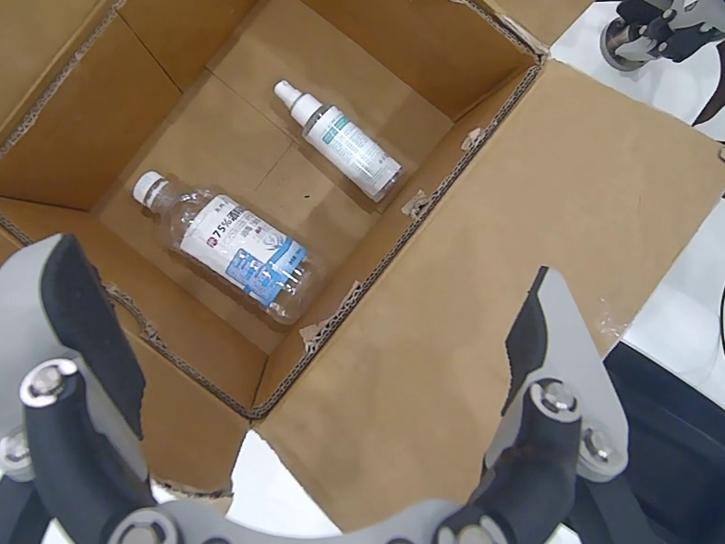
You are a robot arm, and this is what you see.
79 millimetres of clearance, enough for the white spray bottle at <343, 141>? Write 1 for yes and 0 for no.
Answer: 1
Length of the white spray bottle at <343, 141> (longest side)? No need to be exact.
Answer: I'd say 14 centimetres.
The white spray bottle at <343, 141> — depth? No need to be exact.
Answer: Depth: 39 centimetres.
